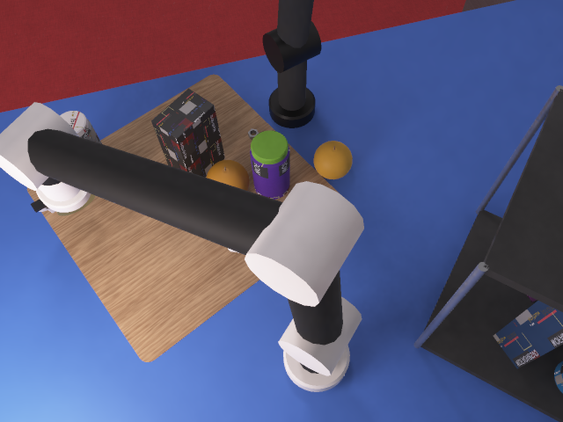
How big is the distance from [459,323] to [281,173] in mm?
387

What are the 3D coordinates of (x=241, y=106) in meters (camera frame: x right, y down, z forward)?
(-0.084, -0.220, 1.084)

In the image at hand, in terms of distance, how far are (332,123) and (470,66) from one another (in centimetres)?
34.4

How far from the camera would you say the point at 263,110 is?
3.541 ft

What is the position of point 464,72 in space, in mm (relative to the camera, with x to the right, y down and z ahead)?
(397, -301, 1118)

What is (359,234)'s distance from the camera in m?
0.48

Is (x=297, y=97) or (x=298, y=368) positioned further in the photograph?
(x=297, y=97)

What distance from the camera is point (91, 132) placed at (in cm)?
91.4

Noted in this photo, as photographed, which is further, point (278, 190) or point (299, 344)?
point (278, 190)

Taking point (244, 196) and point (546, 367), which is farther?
point (546, 367)

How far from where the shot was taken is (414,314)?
0.86 meters

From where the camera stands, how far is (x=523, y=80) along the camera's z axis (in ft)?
3.62

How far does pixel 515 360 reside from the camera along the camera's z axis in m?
0.80

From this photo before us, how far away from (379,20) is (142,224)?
1.70 meters

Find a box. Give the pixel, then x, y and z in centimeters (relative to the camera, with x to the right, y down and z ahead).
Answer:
(190, 134), at (-15.4, -13.1, 87.2)

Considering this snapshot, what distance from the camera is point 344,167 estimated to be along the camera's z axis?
3.105 ft

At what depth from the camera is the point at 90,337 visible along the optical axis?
0.86 metres

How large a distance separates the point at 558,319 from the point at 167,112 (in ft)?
2.17
